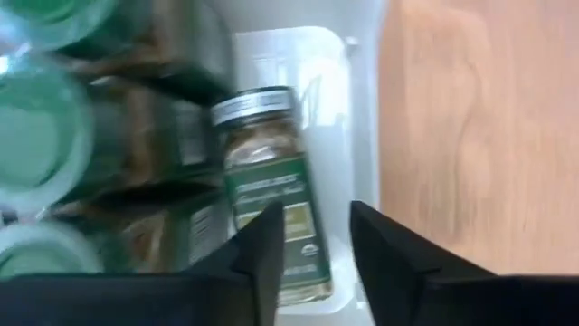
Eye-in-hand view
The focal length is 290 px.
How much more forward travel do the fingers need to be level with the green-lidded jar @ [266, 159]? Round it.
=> about 0.03 m
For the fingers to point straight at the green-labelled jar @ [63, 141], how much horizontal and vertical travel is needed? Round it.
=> left: 0.07 m, up: 0.04 m
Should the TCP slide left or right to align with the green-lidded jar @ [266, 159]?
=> left
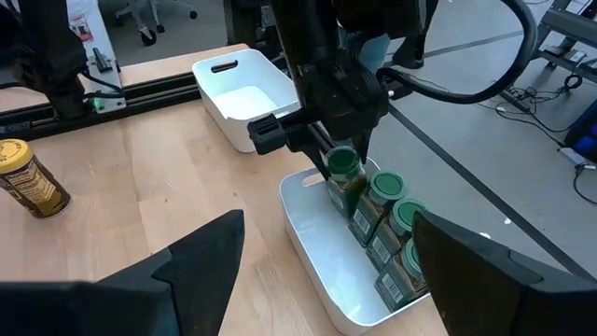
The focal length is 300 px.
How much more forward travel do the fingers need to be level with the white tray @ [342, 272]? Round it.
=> about 0.22 m
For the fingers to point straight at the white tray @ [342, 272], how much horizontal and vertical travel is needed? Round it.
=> right: 0.04 m, down: 0.20 m
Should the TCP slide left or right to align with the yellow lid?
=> left
